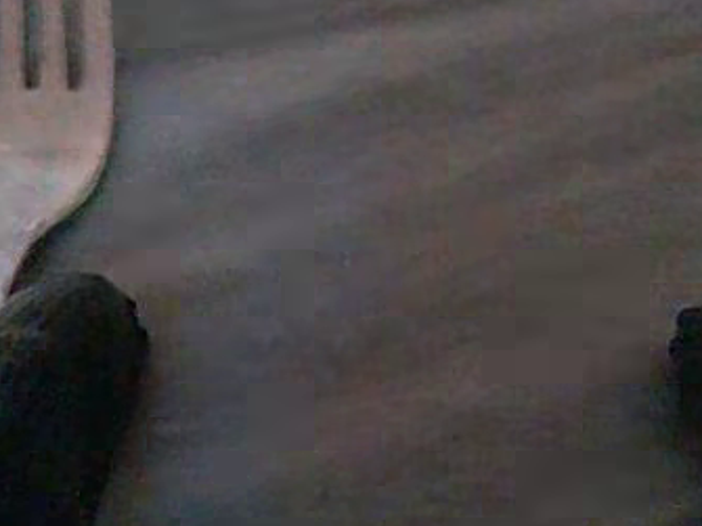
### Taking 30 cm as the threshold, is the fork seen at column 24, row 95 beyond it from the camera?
No

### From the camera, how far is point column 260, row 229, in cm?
Close to 11.1 cm.

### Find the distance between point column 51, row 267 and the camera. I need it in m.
The camera is 0.105 m from point column 51, row 267.

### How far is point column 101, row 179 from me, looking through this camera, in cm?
Somewhere near 11.3 cm.

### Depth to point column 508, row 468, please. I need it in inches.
Depth: 3.8 in.

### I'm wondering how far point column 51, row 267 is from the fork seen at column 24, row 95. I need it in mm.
roughly 29 mm

